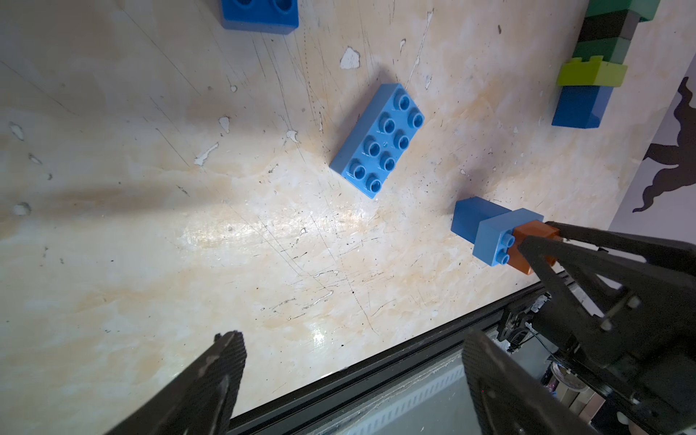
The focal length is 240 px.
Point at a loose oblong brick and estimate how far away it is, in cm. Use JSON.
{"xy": [379, 141], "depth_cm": 15.3}
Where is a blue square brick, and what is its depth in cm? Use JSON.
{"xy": [260, 15], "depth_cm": 10.3}
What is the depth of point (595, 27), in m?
0.235
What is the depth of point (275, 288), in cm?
17.7
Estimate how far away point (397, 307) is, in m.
0.258
